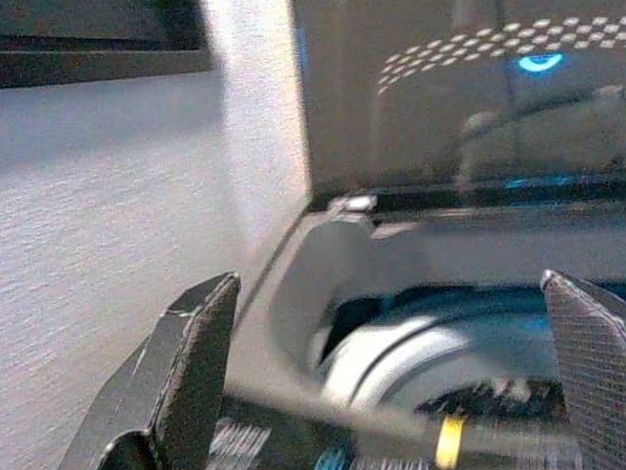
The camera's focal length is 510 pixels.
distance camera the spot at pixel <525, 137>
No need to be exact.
0.47 meters
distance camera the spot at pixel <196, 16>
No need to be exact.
0.58 meters
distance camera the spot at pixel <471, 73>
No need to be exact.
0.47 meters
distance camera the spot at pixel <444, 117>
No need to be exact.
0.48 meters
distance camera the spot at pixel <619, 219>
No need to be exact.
0.46 meters
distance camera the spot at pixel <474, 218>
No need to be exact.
0.50 meters
